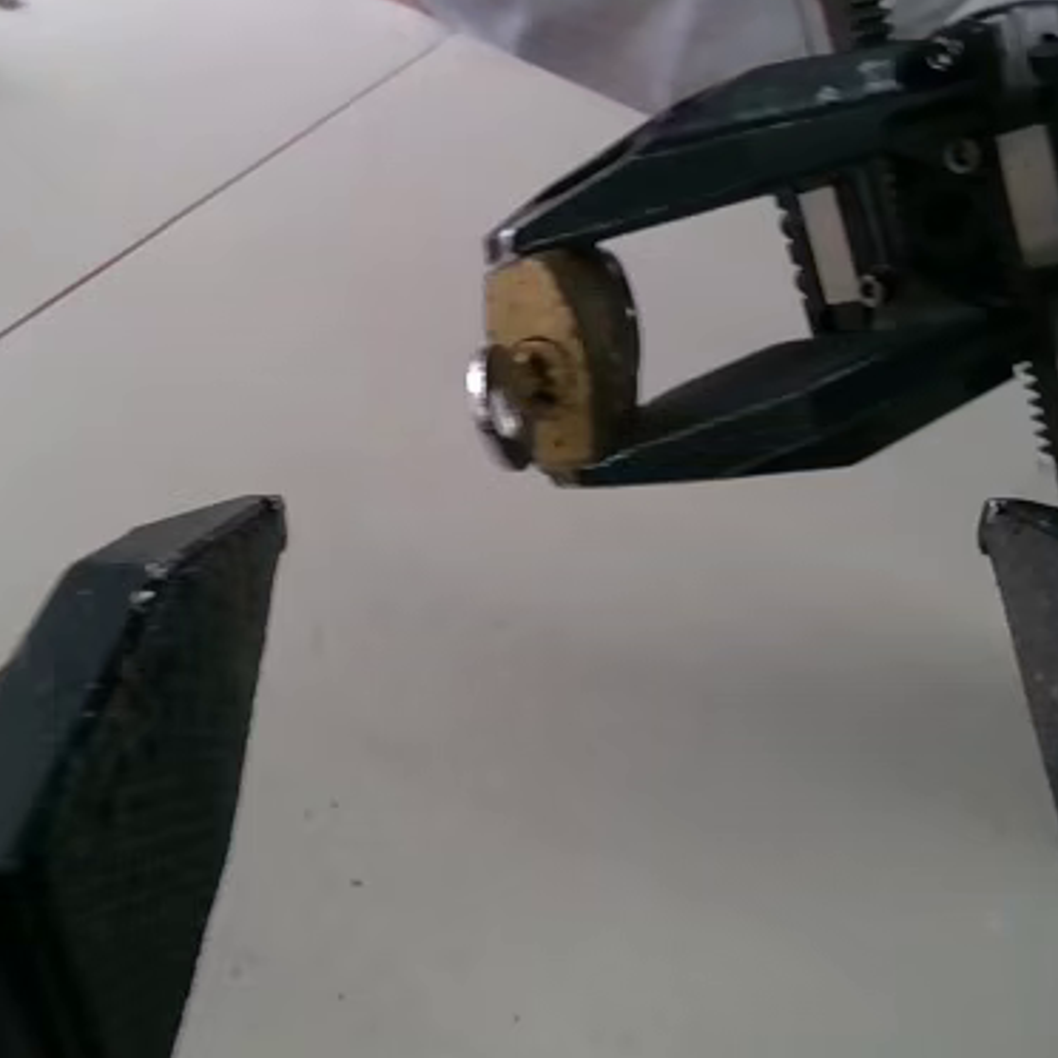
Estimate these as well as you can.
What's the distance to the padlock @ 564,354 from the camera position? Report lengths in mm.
127 millimeters.
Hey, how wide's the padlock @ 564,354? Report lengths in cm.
1.9 centimeters.
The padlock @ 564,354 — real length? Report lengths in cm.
2.7 centimeters.
